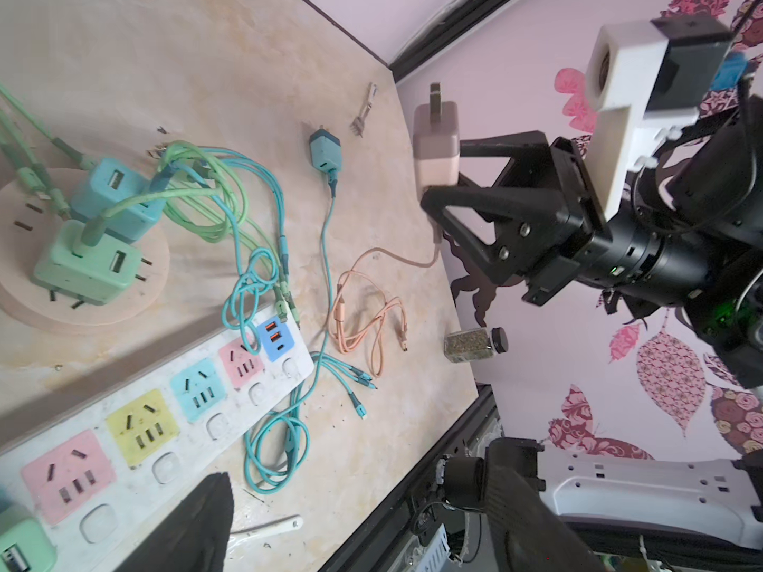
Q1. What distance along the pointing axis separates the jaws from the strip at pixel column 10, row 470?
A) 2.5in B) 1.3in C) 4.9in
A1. A

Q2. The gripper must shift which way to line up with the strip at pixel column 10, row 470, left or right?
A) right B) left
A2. B

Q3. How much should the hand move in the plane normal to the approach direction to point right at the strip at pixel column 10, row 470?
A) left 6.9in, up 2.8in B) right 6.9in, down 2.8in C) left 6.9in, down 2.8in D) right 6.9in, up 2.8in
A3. C

